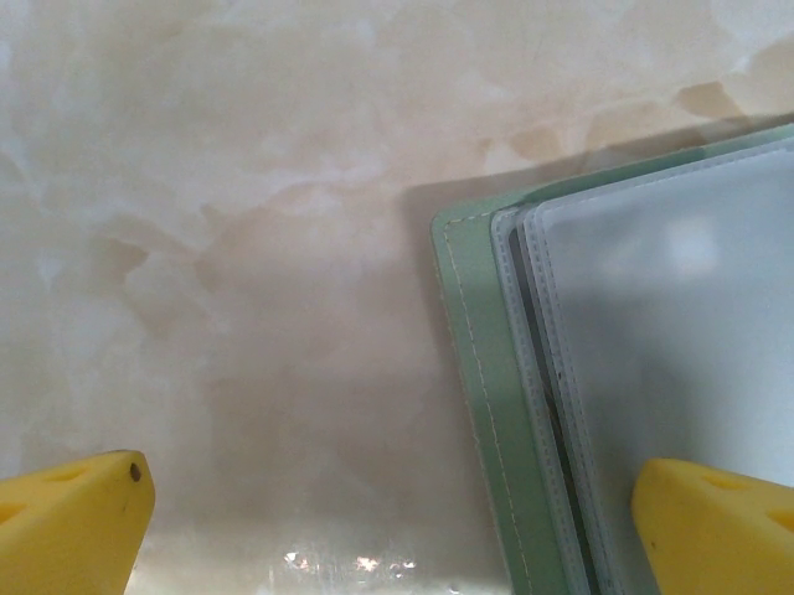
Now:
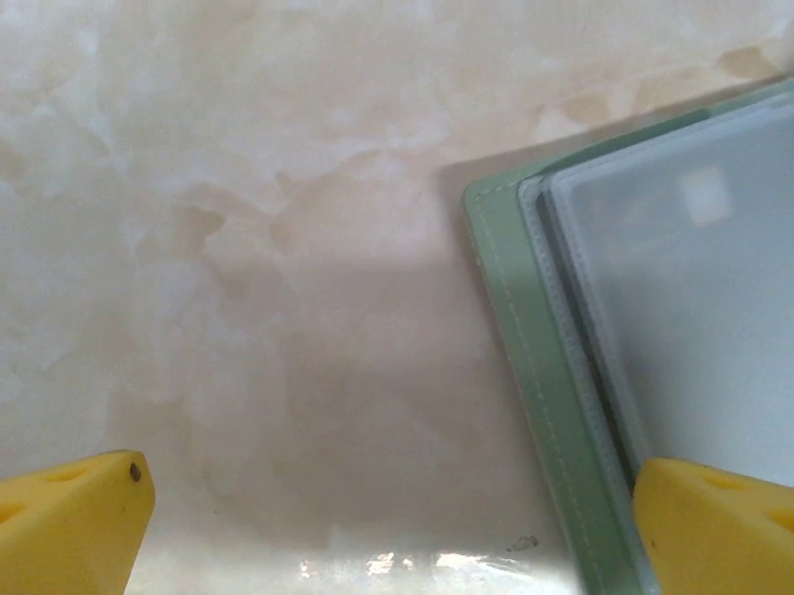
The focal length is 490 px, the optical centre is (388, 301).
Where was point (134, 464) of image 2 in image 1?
on the gripper
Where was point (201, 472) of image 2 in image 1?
hidden
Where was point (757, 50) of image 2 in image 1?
[718, 86]
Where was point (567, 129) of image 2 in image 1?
[515, 165]
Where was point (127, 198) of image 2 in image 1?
[42, 229]
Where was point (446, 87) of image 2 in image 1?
[386, 116]
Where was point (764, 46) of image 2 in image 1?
[726, 82]
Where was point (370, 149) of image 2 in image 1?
[304, 182]
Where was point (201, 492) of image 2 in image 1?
hidden
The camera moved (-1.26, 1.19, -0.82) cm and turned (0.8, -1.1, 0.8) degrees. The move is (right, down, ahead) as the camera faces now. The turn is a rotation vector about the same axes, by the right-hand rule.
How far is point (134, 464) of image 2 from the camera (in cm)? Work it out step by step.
Same point in image 1: it moves with the camera, so can't triangulate
Depth by eye ≈ 8.9 cm
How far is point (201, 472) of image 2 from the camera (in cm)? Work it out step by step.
Same point in image 1: hidden, so can't triangulate
Depth by eye ≈ 12.1 cm
